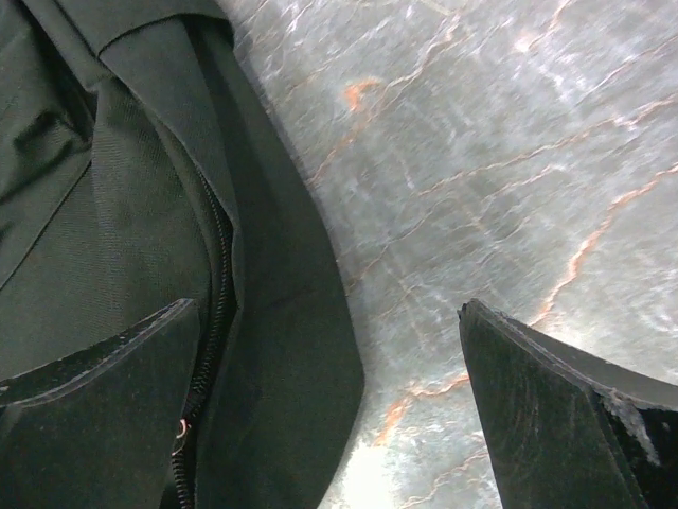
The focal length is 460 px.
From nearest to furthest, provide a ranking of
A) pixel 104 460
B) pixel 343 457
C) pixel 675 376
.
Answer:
pixel 104 460 < pixel 675 376 < pixel 343 457

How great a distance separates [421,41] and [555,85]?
0.219 feet

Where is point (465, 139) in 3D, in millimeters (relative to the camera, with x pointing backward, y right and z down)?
(-219, 60, -55)

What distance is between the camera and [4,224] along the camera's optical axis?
230 millimetres

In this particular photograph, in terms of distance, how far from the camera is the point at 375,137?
23.2 cm

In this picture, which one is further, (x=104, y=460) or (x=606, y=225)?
(x=606, y=225)

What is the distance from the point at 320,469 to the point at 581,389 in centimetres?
17.4

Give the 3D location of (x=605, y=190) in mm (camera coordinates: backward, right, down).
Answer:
(-200, 116, -28)

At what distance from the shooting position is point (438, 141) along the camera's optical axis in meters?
0.222

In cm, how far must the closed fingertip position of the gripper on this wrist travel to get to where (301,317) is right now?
7.3

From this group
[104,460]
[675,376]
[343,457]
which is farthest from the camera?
[343,457]

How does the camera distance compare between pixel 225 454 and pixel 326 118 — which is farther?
pixel 326 118

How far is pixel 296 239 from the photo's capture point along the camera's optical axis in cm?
22.0

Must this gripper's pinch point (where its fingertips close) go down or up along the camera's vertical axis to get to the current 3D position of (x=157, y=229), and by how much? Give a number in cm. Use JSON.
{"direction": "up", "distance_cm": 2.7}

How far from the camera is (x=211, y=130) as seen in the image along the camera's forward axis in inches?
7.42

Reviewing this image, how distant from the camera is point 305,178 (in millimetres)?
243

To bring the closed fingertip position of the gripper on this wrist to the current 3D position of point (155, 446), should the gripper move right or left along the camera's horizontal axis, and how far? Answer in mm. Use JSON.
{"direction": "left", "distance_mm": 42}

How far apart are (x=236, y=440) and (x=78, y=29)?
19.5 centimetres

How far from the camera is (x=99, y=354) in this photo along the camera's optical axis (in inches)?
3.76

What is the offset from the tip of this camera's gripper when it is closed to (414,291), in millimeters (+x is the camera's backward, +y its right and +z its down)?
(-74, 40, 1)

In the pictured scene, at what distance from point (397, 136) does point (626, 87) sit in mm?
101

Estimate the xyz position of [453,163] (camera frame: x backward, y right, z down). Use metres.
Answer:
(-0.220, 0.055, -0.043)

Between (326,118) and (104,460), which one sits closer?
(104,460)

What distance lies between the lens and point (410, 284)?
22.4 centimetres

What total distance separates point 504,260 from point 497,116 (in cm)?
6.7

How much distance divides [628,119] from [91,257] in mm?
255

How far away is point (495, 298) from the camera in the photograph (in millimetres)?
213
